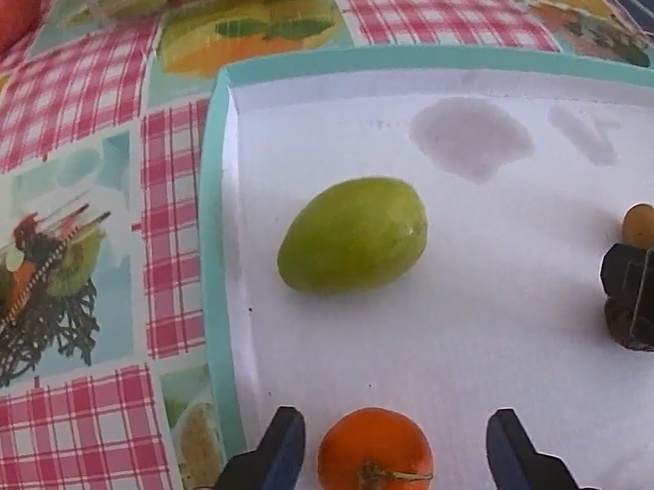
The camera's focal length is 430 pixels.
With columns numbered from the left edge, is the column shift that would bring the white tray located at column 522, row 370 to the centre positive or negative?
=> negative
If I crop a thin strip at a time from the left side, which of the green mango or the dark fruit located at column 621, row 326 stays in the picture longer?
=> the dark fruit
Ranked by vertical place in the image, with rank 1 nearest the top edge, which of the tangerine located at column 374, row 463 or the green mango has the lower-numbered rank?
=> the green mango
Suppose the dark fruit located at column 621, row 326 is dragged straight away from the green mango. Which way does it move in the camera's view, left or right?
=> right
